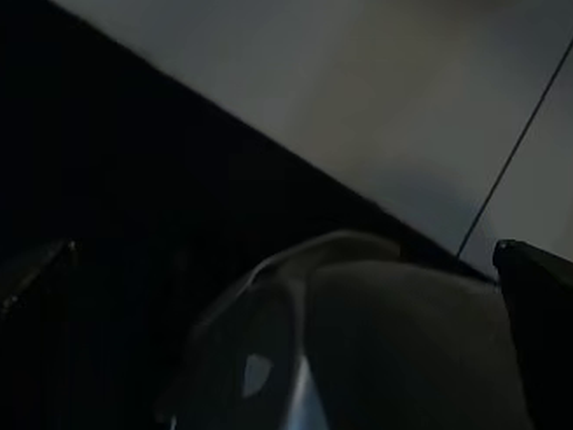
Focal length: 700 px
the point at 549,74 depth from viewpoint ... 693 mm
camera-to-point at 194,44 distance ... 596 mm
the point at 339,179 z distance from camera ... 612 mm
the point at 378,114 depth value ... 639 mm
